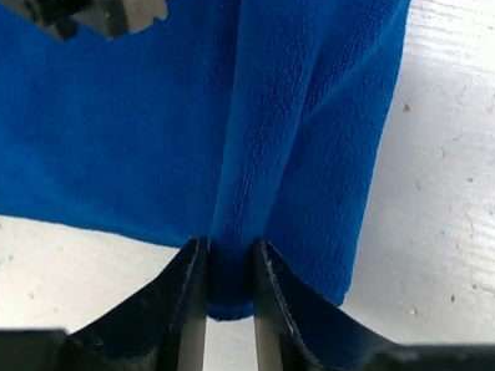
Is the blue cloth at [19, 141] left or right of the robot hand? The blue cloth at [19, 141]? left.
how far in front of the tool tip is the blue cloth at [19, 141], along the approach 55 mm forward.
